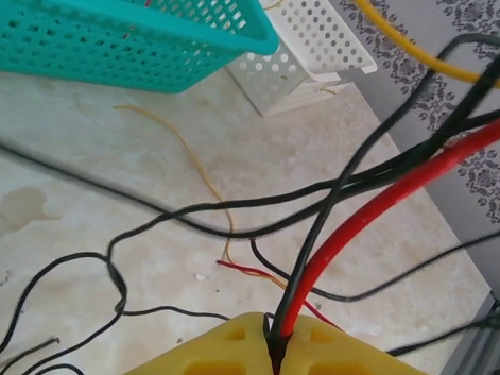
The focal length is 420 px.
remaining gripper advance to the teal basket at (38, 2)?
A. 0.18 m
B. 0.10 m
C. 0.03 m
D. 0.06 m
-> A.
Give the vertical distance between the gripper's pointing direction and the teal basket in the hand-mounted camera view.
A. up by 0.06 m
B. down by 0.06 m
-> A.
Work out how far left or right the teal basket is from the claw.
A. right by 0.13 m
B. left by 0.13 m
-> B.
